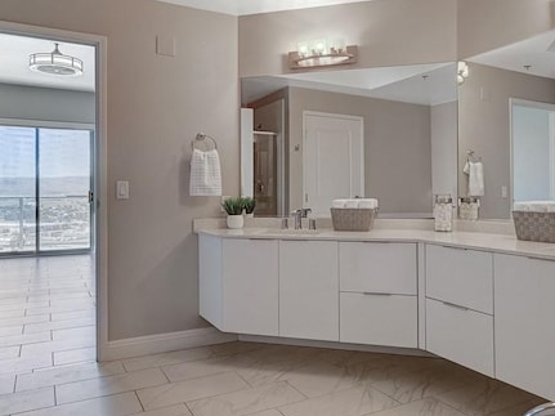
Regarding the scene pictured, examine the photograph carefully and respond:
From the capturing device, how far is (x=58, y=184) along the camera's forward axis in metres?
7.84

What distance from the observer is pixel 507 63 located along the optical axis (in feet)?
8.85

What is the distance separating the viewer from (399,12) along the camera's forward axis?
3.07m

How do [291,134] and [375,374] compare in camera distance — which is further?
[291,134]

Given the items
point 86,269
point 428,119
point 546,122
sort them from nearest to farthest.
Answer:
point 546,122 < point 428,119 < point 86,269

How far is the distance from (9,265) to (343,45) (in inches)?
228

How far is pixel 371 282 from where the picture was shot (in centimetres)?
266

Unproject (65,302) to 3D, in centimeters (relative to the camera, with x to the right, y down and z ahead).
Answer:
(-204, 90, 459)

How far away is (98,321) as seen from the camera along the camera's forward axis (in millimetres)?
3051

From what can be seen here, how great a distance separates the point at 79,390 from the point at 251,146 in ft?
6.16

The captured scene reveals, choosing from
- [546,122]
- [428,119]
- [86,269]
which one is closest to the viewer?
[546,122]

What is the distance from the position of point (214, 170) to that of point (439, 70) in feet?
5.50

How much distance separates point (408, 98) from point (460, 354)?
1706 millimetres

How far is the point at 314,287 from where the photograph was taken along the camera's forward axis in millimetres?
2791

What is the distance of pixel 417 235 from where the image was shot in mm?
2752

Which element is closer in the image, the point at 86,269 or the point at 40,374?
the point at 40,374

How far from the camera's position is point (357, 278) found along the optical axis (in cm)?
270

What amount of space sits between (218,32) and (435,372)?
8.88 feet

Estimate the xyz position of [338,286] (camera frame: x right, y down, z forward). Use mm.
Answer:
(361, 463, 2739)

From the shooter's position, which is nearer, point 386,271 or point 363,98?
point 386,271

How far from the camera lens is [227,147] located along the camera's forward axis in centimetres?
339

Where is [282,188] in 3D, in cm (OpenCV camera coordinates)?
(4, -14, 333)

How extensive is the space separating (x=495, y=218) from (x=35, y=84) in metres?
6.94
